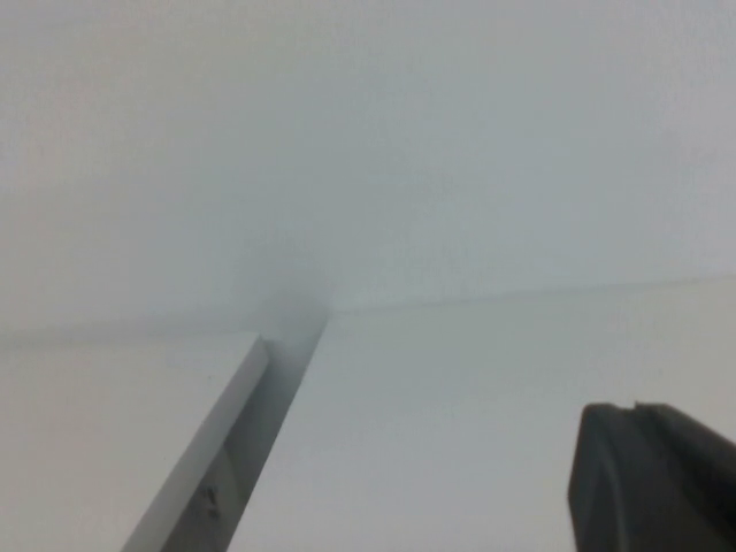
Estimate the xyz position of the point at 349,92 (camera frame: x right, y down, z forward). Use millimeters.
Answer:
(-17, -154, 565)

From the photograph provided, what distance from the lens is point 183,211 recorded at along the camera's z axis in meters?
0.639

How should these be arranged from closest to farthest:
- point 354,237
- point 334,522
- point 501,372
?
point 334,522, point 501,372, point 354,237

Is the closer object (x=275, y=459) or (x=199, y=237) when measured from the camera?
(x=275, y=459)

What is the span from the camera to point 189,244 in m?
0.654

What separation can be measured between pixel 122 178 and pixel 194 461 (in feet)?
0.910

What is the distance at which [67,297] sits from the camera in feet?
2.306

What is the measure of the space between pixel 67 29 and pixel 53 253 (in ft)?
0.704

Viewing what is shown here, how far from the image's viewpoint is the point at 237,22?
557 mm

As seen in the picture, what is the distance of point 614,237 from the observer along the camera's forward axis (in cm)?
57.5

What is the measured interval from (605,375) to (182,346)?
1.270ft

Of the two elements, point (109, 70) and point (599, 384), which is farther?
point (109, 70)

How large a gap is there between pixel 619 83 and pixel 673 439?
479 millimetres

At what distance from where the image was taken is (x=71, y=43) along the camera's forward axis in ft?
1.932

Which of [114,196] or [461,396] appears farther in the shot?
[114,196]

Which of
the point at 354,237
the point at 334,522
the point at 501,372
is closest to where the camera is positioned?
the point at 334,522

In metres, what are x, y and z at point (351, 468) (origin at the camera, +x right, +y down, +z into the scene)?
(-0.012, 0.117, 0.441)

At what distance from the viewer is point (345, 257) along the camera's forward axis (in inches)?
24.78

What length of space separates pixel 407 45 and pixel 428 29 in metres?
0.020

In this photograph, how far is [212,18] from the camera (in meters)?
0.559

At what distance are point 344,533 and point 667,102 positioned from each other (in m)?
0.384

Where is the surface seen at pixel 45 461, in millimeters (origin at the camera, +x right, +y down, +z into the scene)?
(-240, 132, 520)

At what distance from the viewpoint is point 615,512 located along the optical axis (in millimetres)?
94
